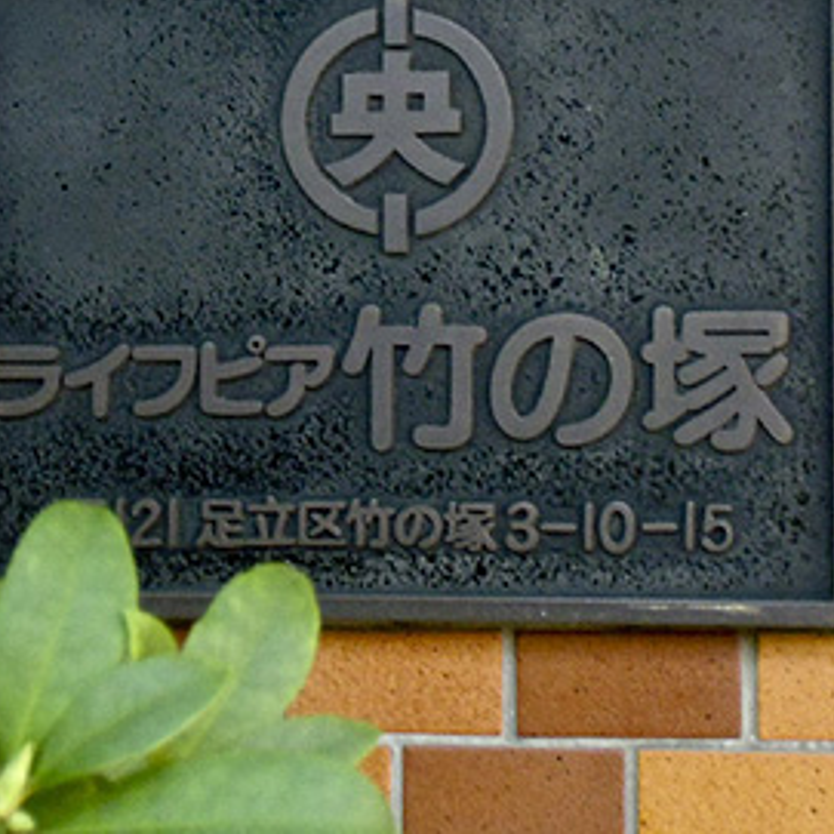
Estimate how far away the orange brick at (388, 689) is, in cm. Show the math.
Edge pixels: (300, 696), (503, 697)
Physical size: about 9.0 cm
Size in the image = sqrt((503 - 300)^2 + (697 - 696)^2) = 203 px
Focal length: about 2900 px
Distance from the camera = focal length * physical size / size in the image = 2900 * 9.0 / 203 = 128.6 cm
